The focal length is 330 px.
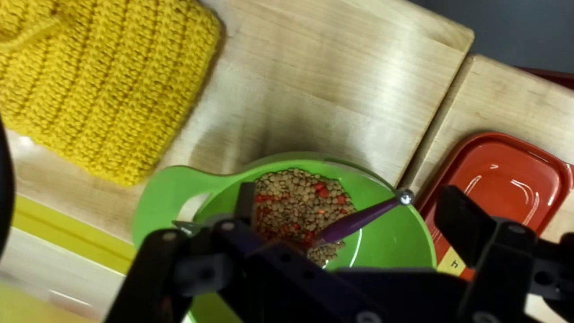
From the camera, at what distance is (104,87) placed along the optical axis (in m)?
0.26

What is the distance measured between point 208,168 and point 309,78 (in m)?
0.12

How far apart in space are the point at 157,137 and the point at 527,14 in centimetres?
121.4

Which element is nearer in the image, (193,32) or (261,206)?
(193,32)

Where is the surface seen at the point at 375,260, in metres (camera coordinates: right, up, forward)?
(0.084, -0.095, 0.315)

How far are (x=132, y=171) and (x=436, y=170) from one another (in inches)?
10.78

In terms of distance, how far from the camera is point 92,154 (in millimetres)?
273

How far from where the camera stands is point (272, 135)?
0.983 ft

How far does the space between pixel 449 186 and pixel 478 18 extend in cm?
110.1

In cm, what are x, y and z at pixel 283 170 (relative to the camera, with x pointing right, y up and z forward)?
(-0.4, -0.8, 28.6)

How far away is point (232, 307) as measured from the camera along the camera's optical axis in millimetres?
110

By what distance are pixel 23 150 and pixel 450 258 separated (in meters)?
0.42

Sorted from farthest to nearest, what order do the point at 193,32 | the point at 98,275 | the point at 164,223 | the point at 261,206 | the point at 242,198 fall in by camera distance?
the point at 98,275 > the point at 261,206 > the point at 193,32 > the point at 164,223 > the point at 242,198

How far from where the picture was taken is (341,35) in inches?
10.86

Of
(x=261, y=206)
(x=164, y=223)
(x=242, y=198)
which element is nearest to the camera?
(x=242, y=198)

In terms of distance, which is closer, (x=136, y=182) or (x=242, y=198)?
(x=242, y=198)

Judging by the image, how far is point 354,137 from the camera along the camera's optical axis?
0.30m

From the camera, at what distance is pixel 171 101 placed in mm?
270

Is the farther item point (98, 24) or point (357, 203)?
point (357, 203)

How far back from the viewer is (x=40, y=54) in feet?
0.82

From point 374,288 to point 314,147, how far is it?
21.9 centimetres

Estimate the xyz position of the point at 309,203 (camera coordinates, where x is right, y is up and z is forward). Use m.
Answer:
(0.020, -0.038, 0.299)

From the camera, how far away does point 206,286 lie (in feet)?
0.38
